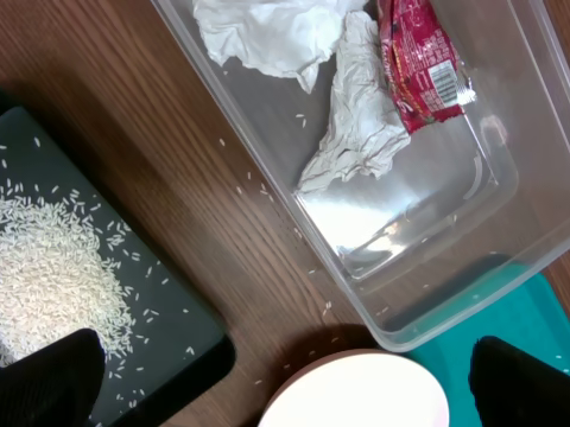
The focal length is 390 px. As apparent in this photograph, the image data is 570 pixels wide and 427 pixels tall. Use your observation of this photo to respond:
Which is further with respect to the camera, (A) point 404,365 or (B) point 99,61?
(A) point 404,365

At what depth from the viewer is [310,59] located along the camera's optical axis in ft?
0.97

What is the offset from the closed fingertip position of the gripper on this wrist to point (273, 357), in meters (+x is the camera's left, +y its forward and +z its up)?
(0.010, 0.258, -0.098)

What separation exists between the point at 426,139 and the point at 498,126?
0.210ft

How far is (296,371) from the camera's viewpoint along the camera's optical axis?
0.36 meters

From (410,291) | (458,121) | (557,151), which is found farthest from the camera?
(410,291)

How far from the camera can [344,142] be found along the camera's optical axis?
305mm

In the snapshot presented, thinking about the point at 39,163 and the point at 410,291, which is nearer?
the point at 39,163

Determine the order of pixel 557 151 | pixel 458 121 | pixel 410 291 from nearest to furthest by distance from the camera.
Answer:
pixel 557 151 < pixel 458 121 < pixel 410 291

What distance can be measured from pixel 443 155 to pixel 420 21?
0.371 feet

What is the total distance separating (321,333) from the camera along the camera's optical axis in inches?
13.97

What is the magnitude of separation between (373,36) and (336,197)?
5.05 inches

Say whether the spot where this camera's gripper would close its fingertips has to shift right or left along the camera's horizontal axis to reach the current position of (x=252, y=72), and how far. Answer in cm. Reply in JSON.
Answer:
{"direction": "left", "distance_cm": 2.5}

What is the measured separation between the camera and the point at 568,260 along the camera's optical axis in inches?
14.81

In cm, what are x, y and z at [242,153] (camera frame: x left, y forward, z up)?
(3.4, 31.6, 4.9)

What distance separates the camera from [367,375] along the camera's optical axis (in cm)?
35.9

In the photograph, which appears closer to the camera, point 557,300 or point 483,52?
point 483,52

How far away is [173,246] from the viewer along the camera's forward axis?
322mm

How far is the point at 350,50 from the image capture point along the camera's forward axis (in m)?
0.29

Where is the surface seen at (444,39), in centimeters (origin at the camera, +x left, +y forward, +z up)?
(-11.7, 28.0, 12.7)

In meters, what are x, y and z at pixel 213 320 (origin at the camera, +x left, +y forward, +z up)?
(0.062, 0.335, -0.093)

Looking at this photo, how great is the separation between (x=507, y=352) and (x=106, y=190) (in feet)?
0.98

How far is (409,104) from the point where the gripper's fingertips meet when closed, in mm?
234

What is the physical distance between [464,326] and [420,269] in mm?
77

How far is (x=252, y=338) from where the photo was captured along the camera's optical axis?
1.138 ft

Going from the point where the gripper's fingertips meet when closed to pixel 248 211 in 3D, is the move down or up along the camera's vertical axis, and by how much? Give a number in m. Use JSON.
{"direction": "up", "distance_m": 0.035}

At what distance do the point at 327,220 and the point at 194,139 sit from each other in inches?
5.05
